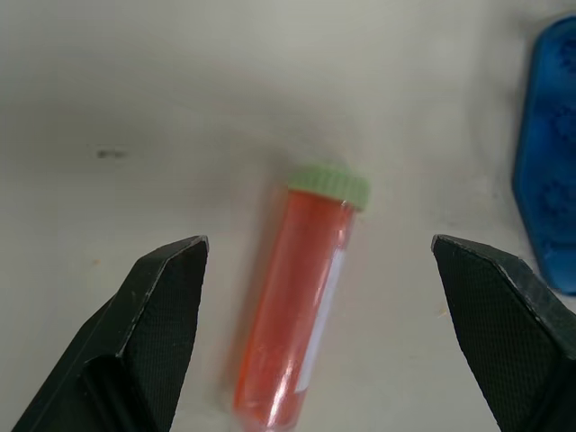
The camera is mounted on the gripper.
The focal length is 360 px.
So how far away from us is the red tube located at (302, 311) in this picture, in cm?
14.0

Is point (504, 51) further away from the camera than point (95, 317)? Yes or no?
Yes.

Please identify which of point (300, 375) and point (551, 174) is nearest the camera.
point (300, 375)

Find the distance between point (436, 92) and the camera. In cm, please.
16.5

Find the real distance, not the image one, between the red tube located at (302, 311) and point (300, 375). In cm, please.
2.6

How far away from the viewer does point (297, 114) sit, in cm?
15.1

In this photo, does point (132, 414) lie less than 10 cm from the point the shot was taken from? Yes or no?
Yes.

